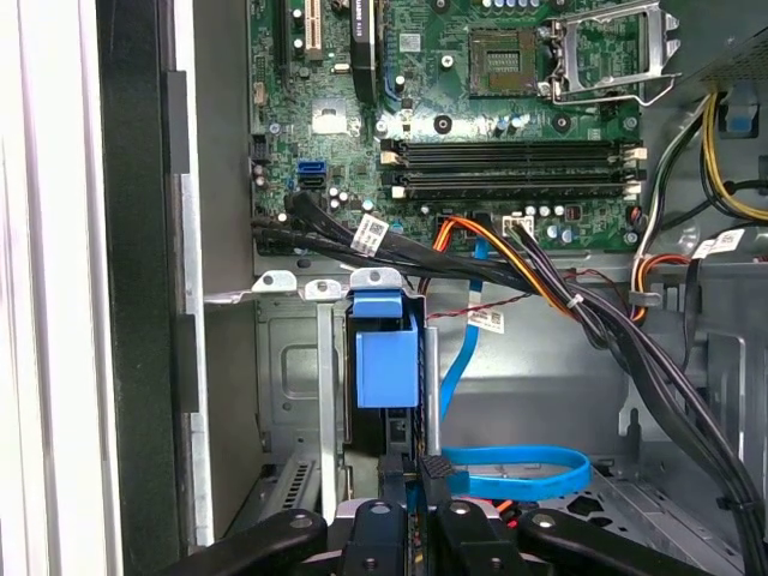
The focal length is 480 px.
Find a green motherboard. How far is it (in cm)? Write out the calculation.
Position in the image: (414, 149)
Opposite edges: (251, 125), (639, 125)
Size in pixels = 639 − 251 = 388 px
Physical size ≈ 24.4 cm
Distance = focal length × physical size / size in pixels = 480 × 24.4 / 388 = 30.2 cm
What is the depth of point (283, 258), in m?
0.31
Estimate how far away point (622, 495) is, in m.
0.28
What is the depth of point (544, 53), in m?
0.30
